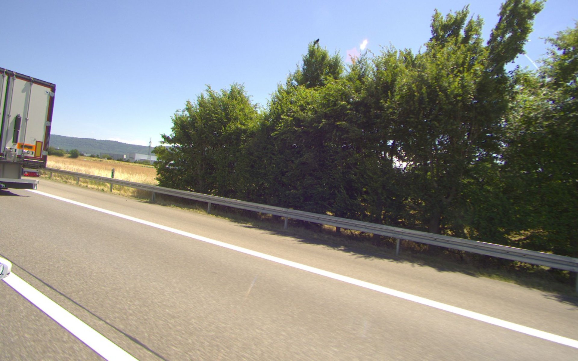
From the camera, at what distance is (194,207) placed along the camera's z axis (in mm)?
14037

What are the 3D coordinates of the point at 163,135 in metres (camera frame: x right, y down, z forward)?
(-7.26, -2.92, 17.02)

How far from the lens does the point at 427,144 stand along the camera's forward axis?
9.92 metres

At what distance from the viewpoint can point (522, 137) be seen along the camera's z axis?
9.51 m

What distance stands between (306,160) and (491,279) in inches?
282

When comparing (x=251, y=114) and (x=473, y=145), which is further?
(x=251, y=114)

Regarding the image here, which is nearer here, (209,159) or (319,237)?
(319,237)

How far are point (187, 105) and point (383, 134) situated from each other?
37.9 ft

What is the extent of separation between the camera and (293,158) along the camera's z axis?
12991 mm

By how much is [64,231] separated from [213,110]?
408 inches

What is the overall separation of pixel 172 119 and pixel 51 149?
25.4 feet

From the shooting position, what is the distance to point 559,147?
917 centimetres

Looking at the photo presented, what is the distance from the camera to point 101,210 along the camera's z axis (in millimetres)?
10251

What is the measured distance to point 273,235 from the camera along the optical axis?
9.30 m

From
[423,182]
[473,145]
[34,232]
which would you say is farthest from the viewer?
[423,182]

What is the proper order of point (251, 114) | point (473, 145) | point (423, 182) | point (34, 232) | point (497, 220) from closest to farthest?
point (34, 232), point (497, 220), point (473, 145), point (423, 182), point (251, 114)

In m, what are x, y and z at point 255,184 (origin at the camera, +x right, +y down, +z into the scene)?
(-1.61, -0.17, 13.83)

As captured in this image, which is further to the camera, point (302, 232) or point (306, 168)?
point (306, 168)

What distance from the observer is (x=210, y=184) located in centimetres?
1586

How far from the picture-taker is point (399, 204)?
423 inches

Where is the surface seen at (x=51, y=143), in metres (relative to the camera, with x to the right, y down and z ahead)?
(-8.11, -1.50, 10.11)

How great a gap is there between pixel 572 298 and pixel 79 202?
586 inches

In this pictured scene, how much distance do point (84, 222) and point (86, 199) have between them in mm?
5569
